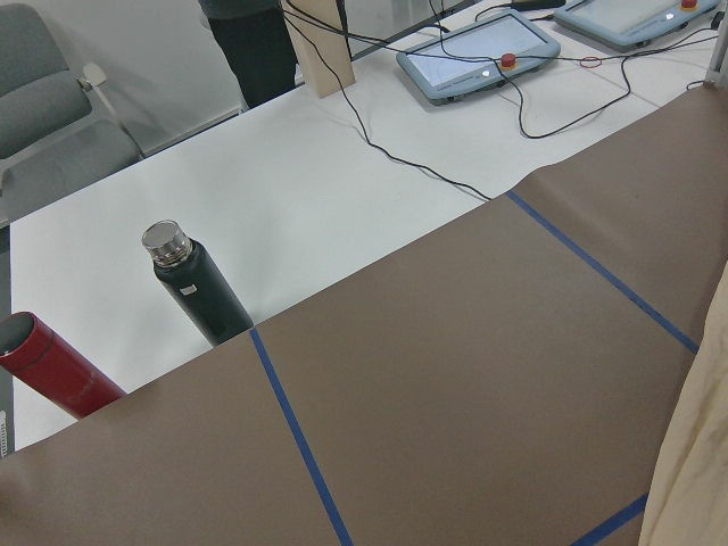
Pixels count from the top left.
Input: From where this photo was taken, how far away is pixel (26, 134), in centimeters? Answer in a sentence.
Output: Pixel (26, 134) appears at a camera distance of 187.6 cm.
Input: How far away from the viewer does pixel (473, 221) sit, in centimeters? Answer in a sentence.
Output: The distance between the lens and pixel (473, 221) is 72.3 cm.
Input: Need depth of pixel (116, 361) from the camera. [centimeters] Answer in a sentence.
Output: The camera is separated from pixel (116, 361) by 83.1 cm.
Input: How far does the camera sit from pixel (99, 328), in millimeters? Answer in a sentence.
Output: Pixel (99, 328) appears at a camera distance of 887 mm.
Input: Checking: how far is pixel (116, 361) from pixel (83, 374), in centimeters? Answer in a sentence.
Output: The distance separating pixel (116, 361) and pixel (83, 374) is roughly 18.1 cm.
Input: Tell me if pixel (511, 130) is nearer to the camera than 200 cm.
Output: Yes.
